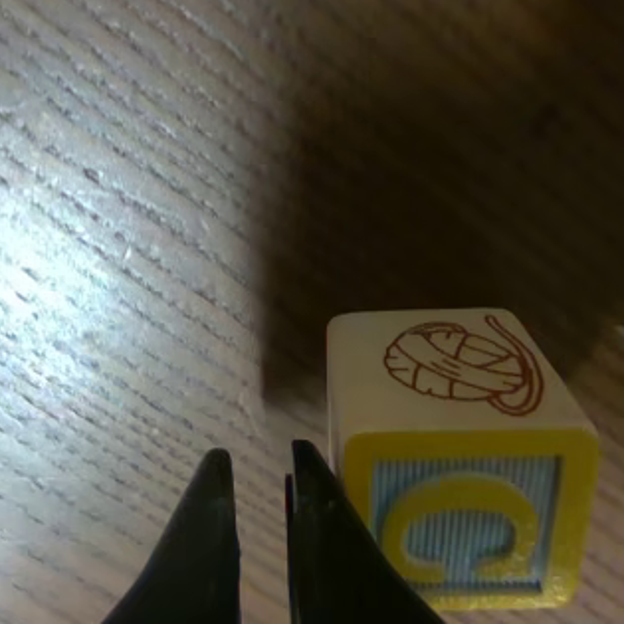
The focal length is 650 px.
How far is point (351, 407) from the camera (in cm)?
8.2
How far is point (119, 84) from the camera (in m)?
0.091
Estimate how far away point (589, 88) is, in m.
0.088
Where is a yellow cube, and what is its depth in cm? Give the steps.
Pixel: (462, 434)
Edges: (334, 463), (597, 455)
Size in the image = sqrt((597 - 334)^2 + (463 - 455)^2) = 263 px
Actual size: about 3.1 cm
Distance from the camera = focal length * actual size / size in the image = 650 * 3.1 / 263 = 7.7 cm
